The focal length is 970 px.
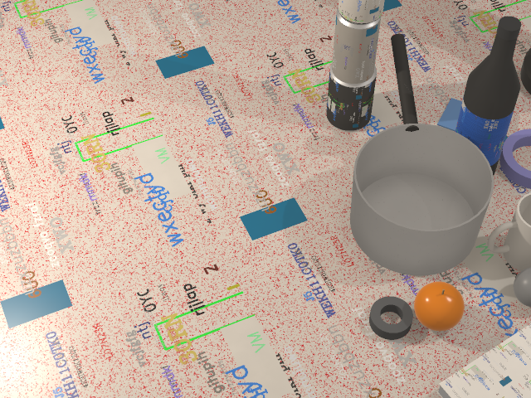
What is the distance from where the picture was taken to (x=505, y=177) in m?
1.533

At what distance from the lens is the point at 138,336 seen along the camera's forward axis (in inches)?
53.33

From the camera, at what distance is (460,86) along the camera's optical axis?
1657mm

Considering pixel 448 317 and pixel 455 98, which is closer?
pixel 448 317

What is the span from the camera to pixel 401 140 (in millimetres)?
1470

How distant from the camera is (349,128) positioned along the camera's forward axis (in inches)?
62.26

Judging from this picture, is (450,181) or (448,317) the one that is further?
(450,181)

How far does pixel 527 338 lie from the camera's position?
4.351 ft

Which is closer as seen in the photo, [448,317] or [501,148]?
[448,317]

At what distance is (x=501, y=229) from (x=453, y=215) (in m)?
0.124

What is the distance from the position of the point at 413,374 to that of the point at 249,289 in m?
0.263

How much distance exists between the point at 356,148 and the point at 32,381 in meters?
0.624

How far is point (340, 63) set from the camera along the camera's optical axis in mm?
1477

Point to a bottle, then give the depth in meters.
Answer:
(492,94), 1.374 meters

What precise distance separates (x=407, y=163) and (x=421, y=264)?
19.2 centimetres

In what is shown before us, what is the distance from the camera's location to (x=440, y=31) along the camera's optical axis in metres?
1.742

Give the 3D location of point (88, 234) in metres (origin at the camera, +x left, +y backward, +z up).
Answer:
(0.268, -1.462, -0.053)

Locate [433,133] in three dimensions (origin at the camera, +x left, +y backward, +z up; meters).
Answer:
(-0.253, -1.456, 0.099)
